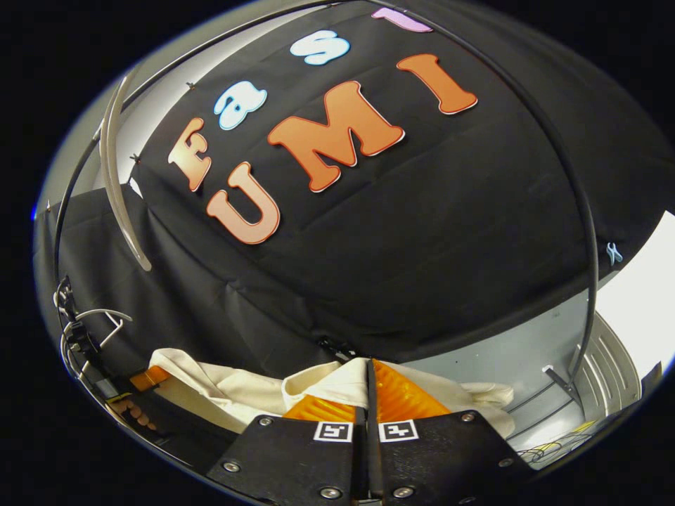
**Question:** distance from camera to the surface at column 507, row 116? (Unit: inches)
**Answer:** around 18.1 in

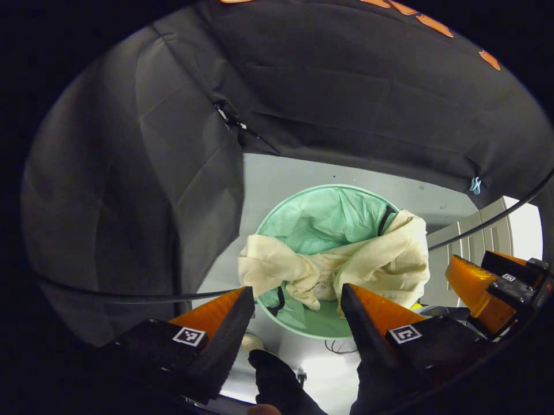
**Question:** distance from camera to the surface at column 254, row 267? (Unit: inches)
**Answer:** around 15.3 in

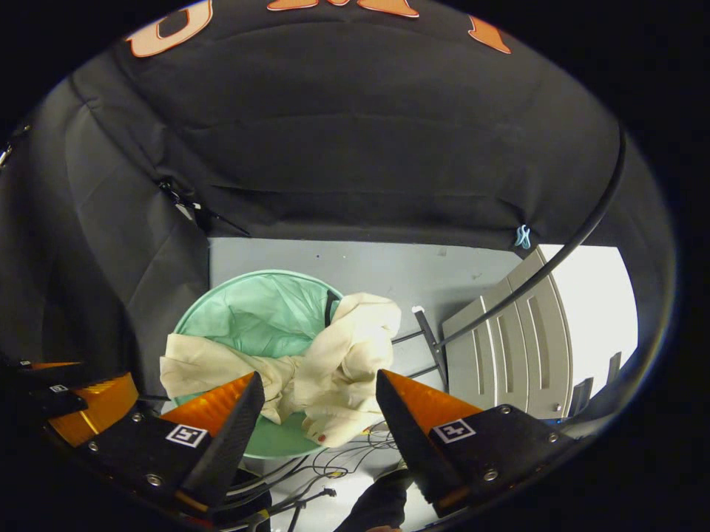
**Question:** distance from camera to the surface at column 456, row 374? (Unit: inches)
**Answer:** around 30.0 in

